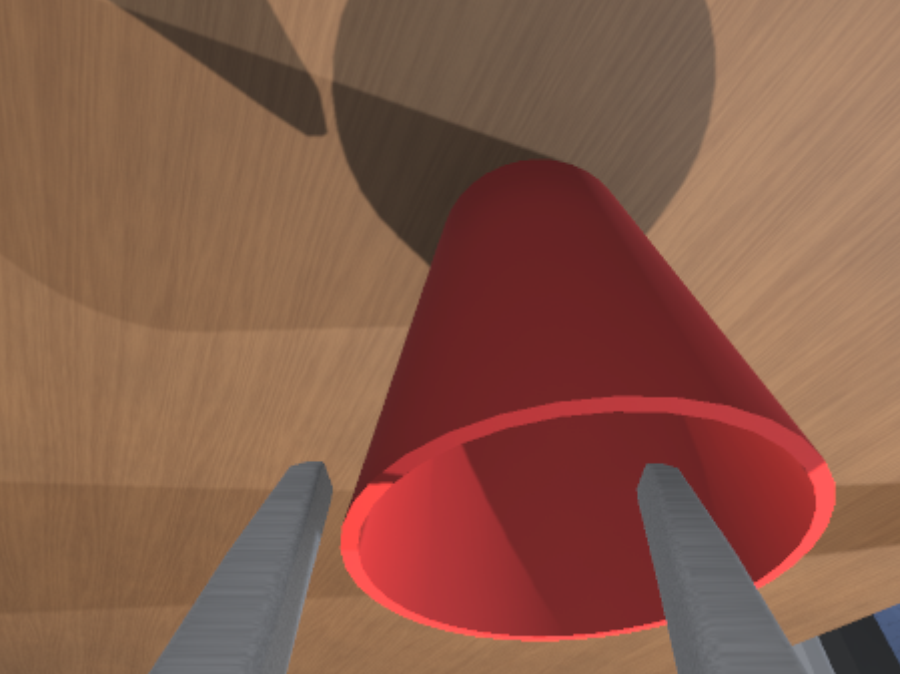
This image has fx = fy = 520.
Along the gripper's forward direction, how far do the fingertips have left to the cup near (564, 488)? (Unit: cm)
2.6 centimeters
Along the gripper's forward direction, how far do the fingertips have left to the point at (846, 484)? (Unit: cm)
10.3 centimeters
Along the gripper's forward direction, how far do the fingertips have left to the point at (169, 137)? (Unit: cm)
9.3 centimeters
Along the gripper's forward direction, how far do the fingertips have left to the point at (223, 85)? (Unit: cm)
9.4 centimeters
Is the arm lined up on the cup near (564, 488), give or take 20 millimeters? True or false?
false
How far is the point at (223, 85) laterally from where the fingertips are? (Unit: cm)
left 6.9 centimeters
